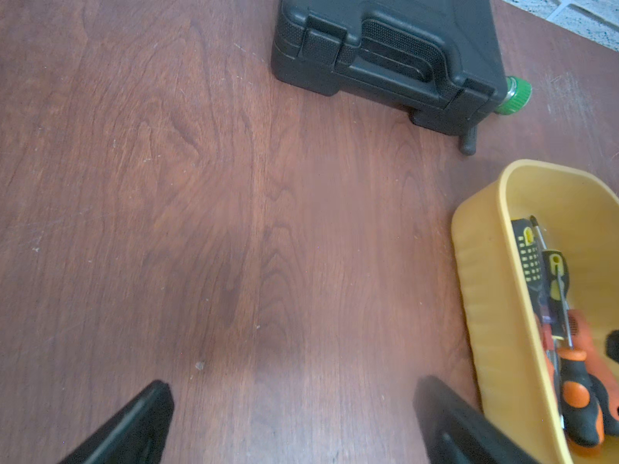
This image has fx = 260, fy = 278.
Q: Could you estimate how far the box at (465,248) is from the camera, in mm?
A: 247 millimetres
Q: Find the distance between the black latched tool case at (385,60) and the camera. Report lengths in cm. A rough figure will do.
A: 26 centimetres
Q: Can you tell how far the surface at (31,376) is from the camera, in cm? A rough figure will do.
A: 14 centimetres
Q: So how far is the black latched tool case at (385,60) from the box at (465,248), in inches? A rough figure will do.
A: 7 inches
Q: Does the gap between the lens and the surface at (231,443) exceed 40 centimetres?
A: no
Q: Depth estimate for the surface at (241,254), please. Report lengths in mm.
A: 201 millimetres
